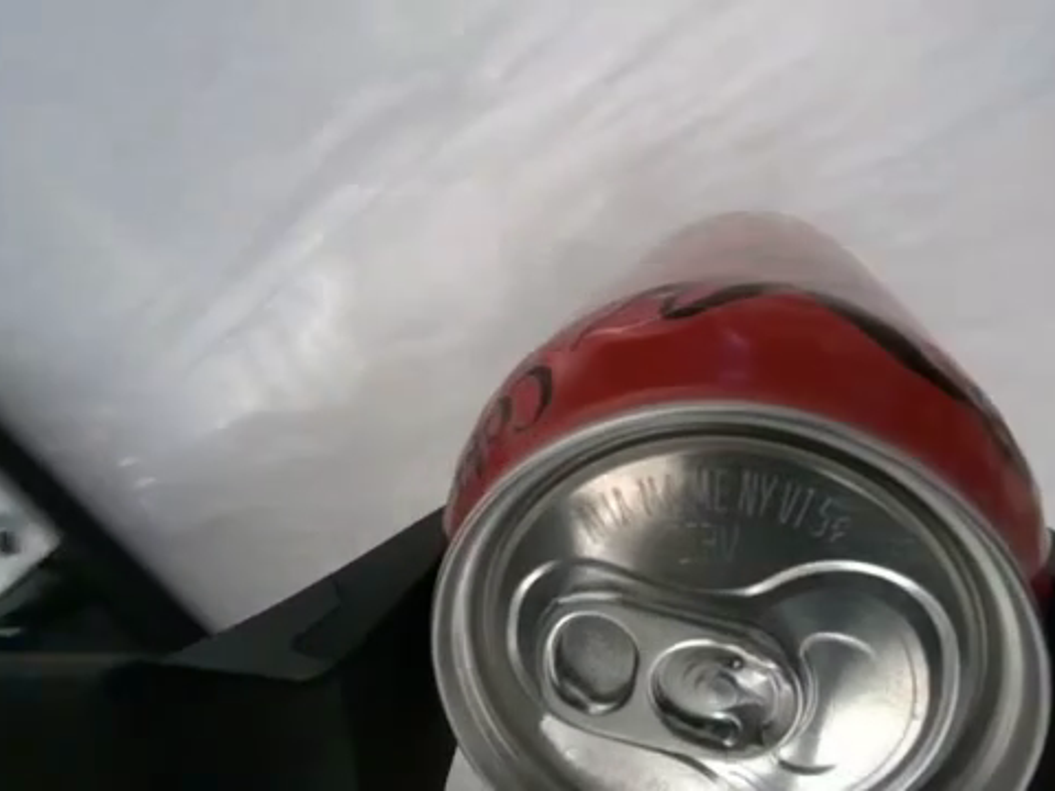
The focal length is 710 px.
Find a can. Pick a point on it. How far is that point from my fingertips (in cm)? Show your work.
Where the fingertips would meet: at (676, 527), depth ≈ 11.0 cm
Can: at (743, 572), depth ≈ 7.1 cm
Forward = object depth - fingertip depth = 7.1 - 11.0 = -3.9 cm
Right of the fingertips ≈ 0.3 cm
Down from the fingertips ≈ -0.2 cm
Total distance = sqrt(forward^2 + right^2 + down^2) = sqrt((-3.9)^2 + 0.3^2 + (-0.2)^2) = 3.9 cm
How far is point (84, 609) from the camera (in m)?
0.23
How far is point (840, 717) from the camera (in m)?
0.07
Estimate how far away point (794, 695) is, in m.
0.07
